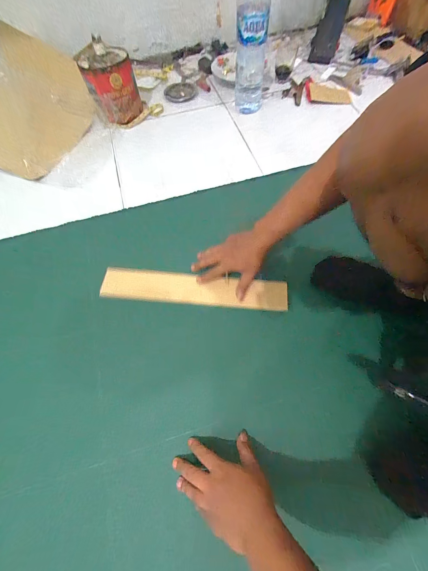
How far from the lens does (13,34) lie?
72.6cm

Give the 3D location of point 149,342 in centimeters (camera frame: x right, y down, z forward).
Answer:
(-18.1, 15.9, 67.1)

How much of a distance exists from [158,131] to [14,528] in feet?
3.522

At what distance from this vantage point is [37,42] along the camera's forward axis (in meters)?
0.720

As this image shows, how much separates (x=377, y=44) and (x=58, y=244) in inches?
54.23

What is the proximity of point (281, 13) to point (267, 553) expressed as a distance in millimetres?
1465

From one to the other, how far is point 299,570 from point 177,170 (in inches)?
42.79

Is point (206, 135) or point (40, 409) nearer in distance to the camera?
point (40, 409)

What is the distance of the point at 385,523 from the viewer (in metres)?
0.361

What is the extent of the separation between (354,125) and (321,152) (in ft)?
2.314

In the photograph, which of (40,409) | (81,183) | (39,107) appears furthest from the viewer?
(39,107)

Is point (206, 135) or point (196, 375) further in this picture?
point (206, 135)

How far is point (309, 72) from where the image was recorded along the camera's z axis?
90.7 cm

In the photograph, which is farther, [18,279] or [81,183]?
[81,183]

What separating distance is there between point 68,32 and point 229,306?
1220 millimetres

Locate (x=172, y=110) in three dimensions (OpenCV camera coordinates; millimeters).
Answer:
(-139, -584, 801)

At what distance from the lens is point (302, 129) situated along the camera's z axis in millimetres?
854

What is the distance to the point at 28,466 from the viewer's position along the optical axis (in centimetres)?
48.9

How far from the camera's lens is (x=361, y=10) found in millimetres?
1010

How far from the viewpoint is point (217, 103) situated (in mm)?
832

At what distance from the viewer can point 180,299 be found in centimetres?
52.5

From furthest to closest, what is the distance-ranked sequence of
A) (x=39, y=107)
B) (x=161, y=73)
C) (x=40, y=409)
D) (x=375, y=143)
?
(x=161, y=73) → (x=39, y=107) → (x=40, y=409) → (x=375, y=143)

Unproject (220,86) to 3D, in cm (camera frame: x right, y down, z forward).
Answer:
(2.3, -71.3, 86.2)
